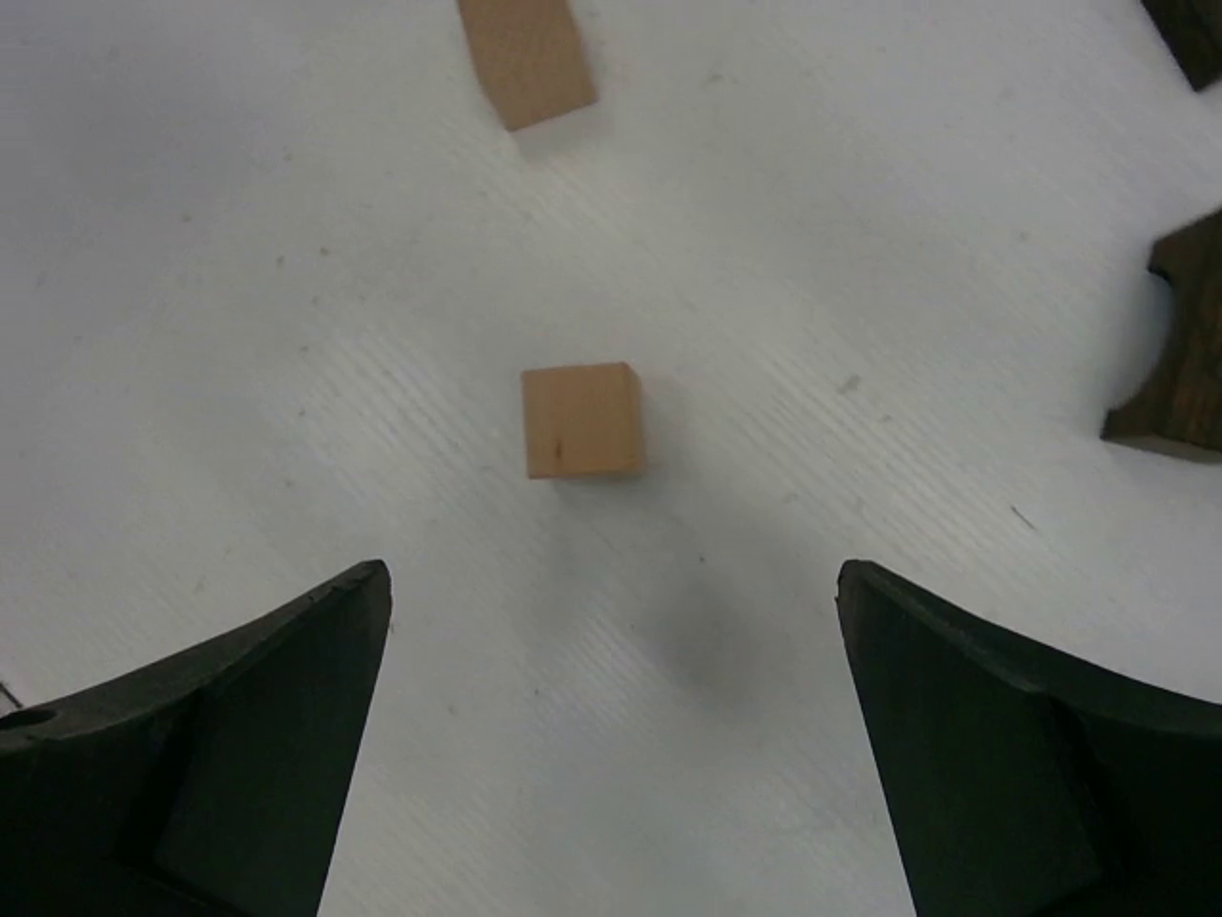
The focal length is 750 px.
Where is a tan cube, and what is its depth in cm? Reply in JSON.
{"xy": [583, 409], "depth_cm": 20.1}
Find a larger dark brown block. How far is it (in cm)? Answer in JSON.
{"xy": [1173, 419], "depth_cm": 18.3}
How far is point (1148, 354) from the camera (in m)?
0.210
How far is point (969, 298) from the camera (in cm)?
21.7
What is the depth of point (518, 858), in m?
0.233
